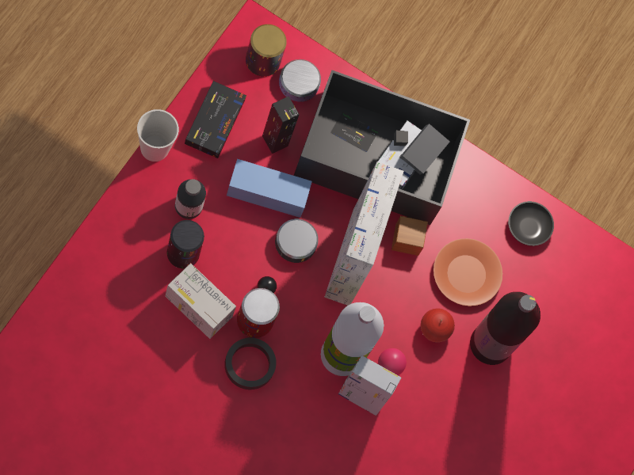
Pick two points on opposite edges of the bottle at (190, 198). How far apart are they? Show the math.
True span ~ 5.5 cm
Edge pixels: (177, 195), (204, 202)
Span in the image = sqrt((204 - 177)**2 + (202 - 195)**2) = 28 px
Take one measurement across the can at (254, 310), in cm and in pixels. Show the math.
True span ~ 7.2 cm
Edge pixels: (241, 305), (275, 320)
Span in the image = sqrt((275 - 241)**2 + (320 - 305)**2) = 37 px
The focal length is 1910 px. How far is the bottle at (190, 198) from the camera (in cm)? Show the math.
Depth = focal length * true span / span in the image = 1910 * 5.5 / 28 = 375.2 cm
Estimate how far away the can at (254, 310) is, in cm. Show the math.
Depth = focal length * true span / span in the image = 1910 * 7.2 / 37 = 371.7 cm
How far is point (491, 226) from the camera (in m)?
3.956
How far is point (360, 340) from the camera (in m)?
3.583
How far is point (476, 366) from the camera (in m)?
3.859
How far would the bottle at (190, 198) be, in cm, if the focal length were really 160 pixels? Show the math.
Depth = focal length * true span / span in the image = 160 * 5.5 / 28 = 31.4 cm
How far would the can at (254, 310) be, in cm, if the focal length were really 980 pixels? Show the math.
Depth = focal length * true span / span in the image = 980 * 7.2 / 37 = 190.7 cm
